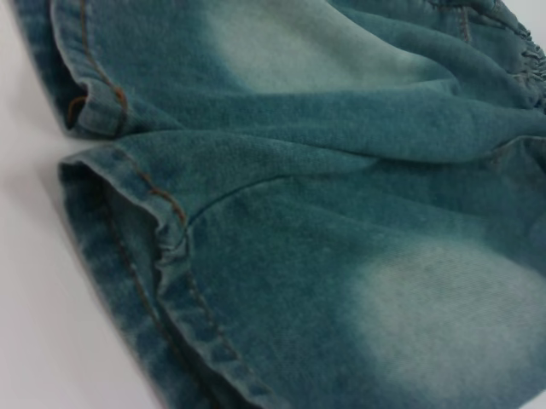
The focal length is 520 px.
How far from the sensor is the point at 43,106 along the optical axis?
0.20m

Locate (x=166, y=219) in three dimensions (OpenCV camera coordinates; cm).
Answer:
(-3.6, 0.4, 18.5)

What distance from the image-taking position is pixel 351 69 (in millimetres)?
333

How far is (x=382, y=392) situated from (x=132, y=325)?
116mm

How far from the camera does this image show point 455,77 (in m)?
0.42

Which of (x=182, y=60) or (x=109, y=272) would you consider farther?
(x=182, y=60)

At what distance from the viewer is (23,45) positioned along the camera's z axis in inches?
8.31

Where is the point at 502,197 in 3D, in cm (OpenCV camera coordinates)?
(17.1, -0.7, 38.3)

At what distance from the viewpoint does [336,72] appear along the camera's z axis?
0.33 meters

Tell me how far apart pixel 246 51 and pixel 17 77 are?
123mm

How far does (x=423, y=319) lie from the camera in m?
0.27

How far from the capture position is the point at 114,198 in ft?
0.64

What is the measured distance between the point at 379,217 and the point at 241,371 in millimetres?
123

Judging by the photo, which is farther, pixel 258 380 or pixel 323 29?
pixel 323 29

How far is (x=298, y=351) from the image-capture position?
21.5 cm

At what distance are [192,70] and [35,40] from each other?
0.07 meters

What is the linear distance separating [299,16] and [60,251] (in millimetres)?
198

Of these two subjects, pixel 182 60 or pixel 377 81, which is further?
pixel 377 81

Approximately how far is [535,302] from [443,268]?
8.0cm

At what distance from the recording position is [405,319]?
0.26 metres

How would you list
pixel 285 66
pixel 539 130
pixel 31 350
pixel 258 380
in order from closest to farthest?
pixel 31 350, pixel 258 380, pixel 285 66, pixel 539 130

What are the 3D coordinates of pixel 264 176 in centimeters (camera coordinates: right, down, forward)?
(-0.2, -1.4, 23.4)

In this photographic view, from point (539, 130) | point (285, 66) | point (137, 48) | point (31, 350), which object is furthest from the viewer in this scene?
point (539, 130)
